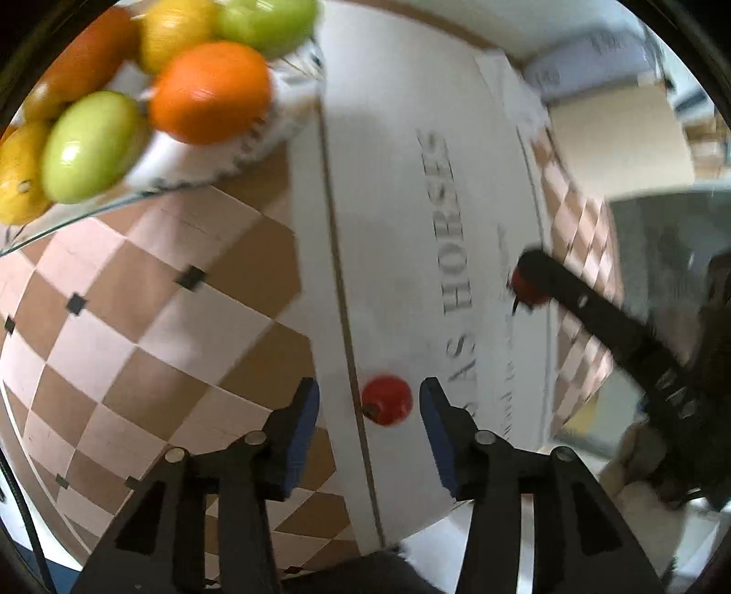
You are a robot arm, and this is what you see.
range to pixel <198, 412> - 12.7 cm
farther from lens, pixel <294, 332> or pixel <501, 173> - pixel <501, 173>
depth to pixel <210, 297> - 12.8 cm
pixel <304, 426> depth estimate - 9.0 cm
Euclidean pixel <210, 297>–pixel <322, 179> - 9.0 cm
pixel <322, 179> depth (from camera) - 14.7 cm
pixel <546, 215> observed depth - 24.3 cm
